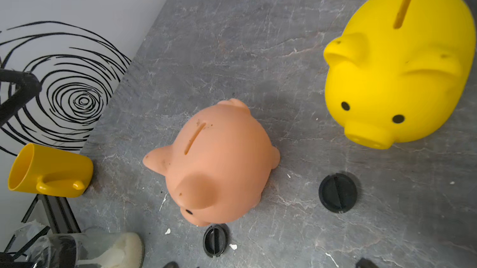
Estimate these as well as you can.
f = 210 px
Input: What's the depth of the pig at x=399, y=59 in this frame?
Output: About 0.130 m from the camera.
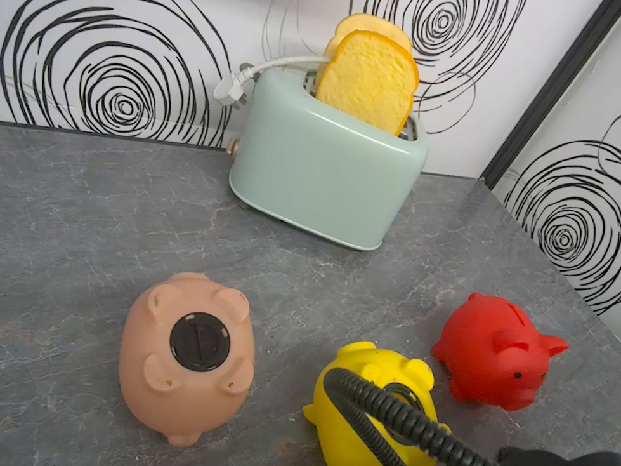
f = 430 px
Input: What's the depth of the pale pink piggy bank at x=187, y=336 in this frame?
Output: About 0.312 m from the camera.
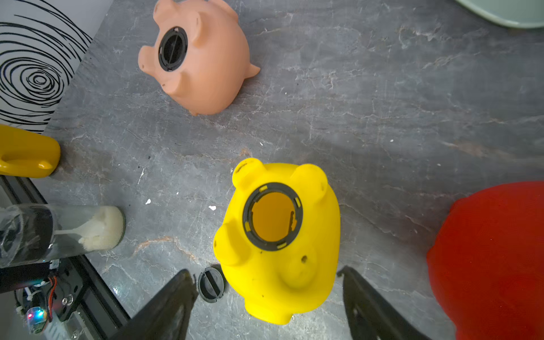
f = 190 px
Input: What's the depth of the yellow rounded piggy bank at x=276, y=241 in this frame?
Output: About 0.133 m from the camera.
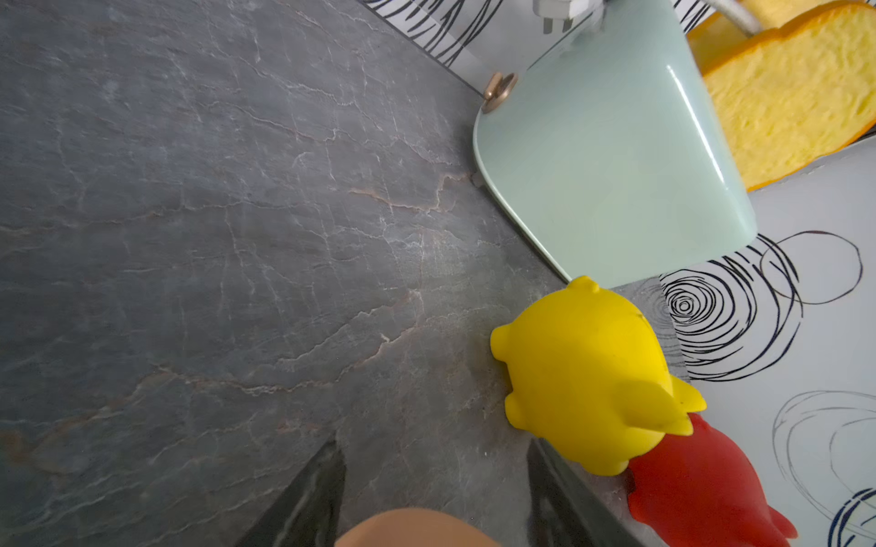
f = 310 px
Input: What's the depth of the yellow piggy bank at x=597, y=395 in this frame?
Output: About 0.182 m from the camera.
